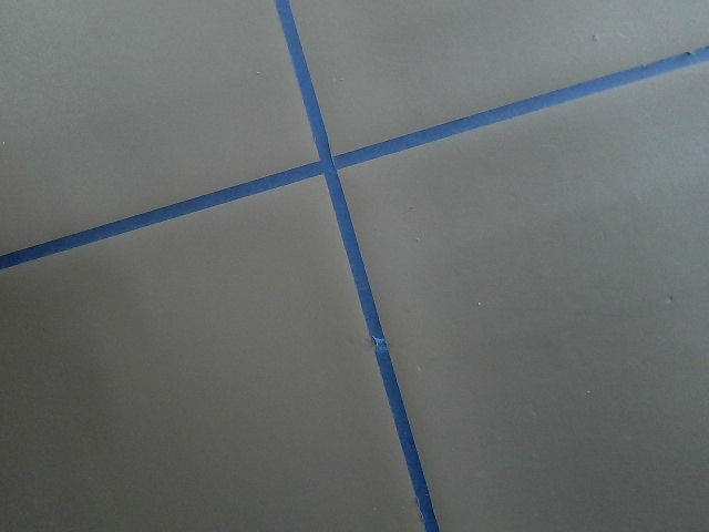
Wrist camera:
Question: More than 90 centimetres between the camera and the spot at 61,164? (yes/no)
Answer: no

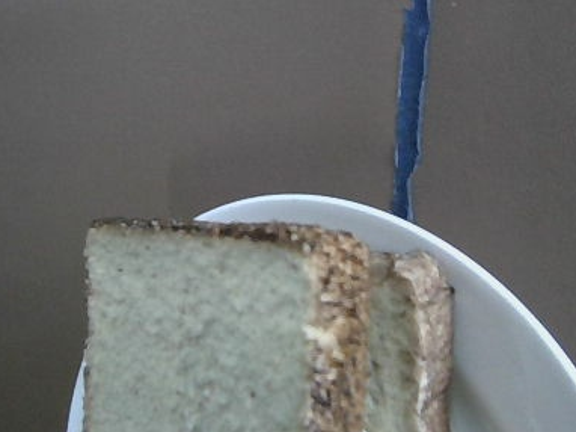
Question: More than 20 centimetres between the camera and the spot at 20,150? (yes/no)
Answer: yes

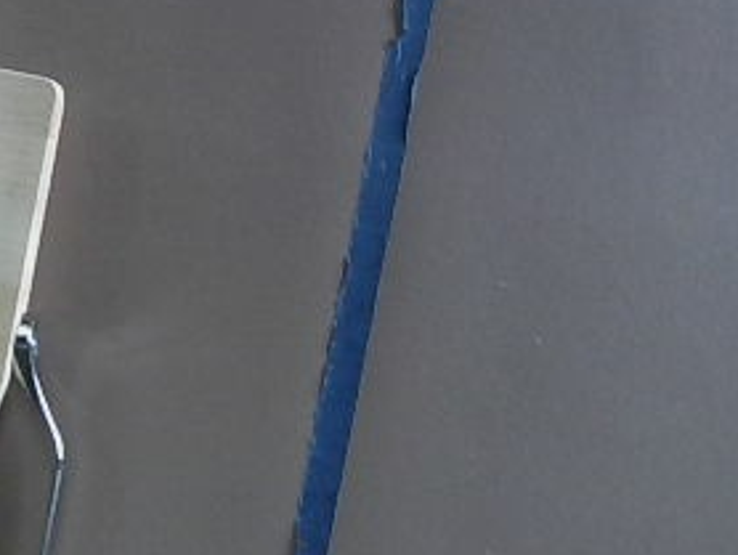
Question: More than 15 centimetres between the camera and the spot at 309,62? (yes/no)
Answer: yes

